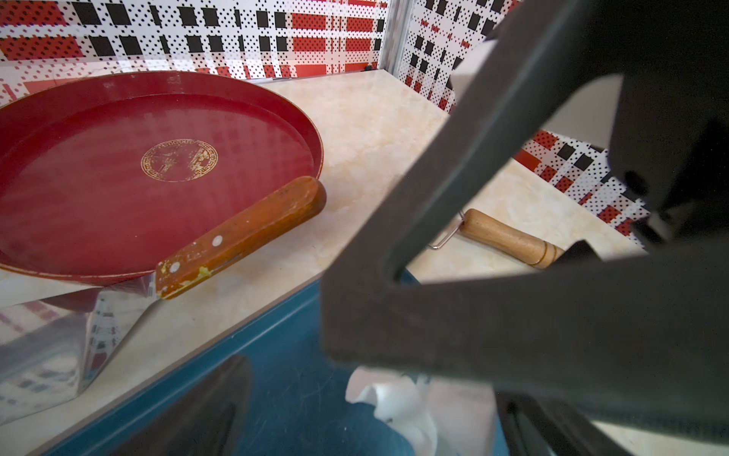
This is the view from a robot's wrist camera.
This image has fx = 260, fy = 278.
Query: Tell me whether the spatula handle at pixel (297, 201) is left or right of the end effector.
Result: Left
Query: From the fingertips, how far forward (along the gripper axis) is the spatula handle at pixel (297, 201)?
Result: Roughly 79 millimetres
Query: wrist cam says up or down from the tool axis for the spatula handle at pixel (297, 201)?
Result: Up
